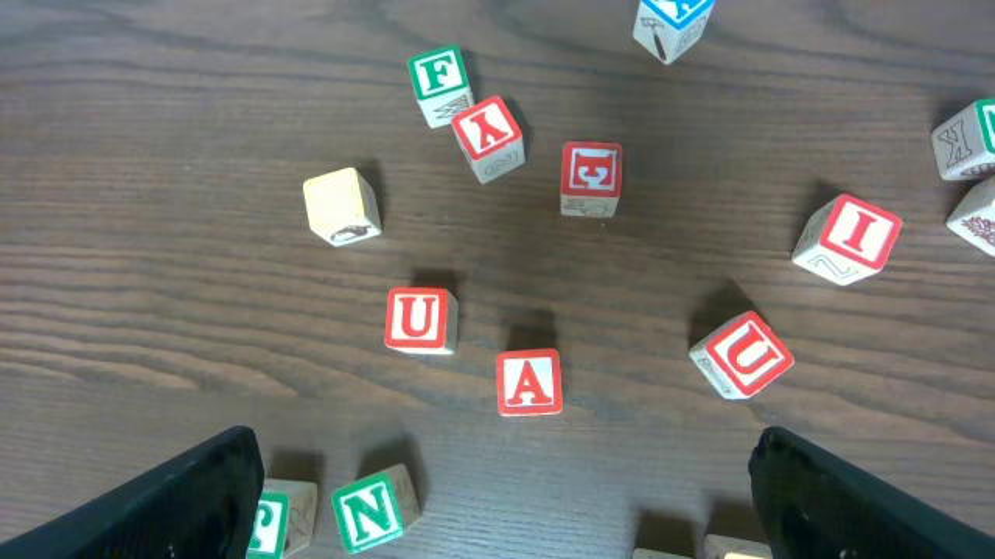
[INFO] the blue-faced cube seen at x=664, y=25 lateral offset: 3.6 in to the right.
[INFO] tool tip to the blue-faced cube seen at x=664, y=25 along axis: 9.5 in.
